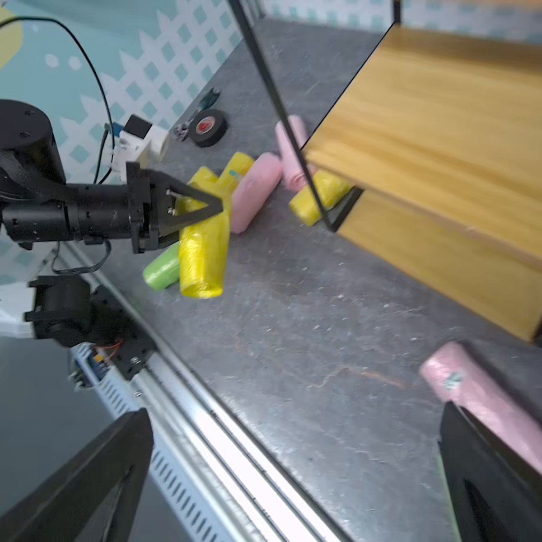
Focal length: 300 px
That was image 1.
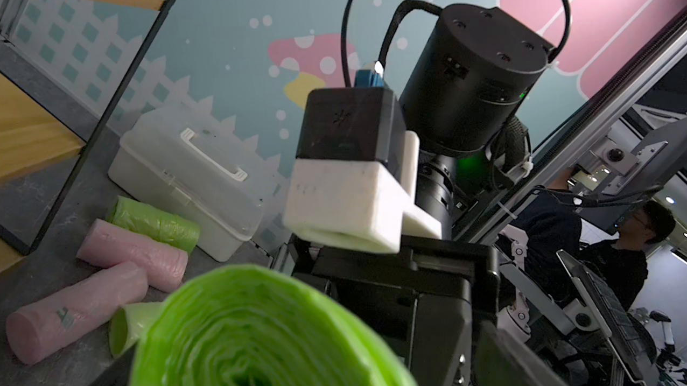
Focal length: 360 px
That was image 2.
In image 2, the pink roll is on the left.
